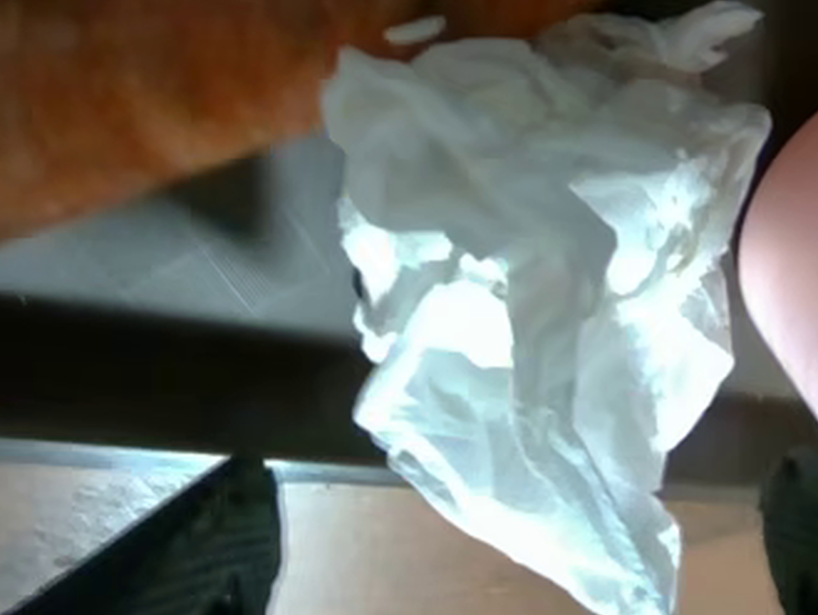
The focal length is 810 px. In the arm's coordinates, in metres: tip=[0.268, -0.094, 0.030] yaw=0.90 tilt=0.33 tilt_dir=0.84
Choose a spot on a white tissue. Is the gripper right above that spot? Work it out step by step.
White tissue: at (549, 179)
Going straight down, the gripper lands at: (432, 320)
Gap right in the picture: about 0.005 m
Gap up in the picture: about 0.039 m
Picture right, in the arm's axes = (cos(yaw), sin(yaw)) = (cos(0.90), sin(0.90)) = (0.622, 0.783)
Picture up, in the arm's axes = (-sin(yaw), cos(yaw)) = (-0.783, 0.622)
Move = gap right * picture right + gap up * picture up = 0.005 * (0.622, 0.783) + 0.039 * (-0.783, 0.622) = (-0.027, 0.028) m
Target = tip + move = (0.268, -0.094) + (-0.027, 0.028) = (0.241, -0.066) m
Length of the move = sqrt((-0.027)^2 + 0.028^2) = 0.039 m
Lined up (within 0.02 m)? 0.039 >= 0.02, so no
